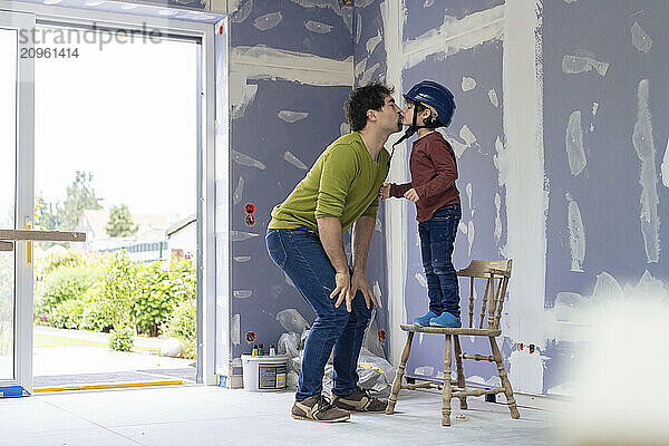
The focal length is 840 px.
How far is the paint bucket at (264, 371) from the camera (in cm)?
473.4
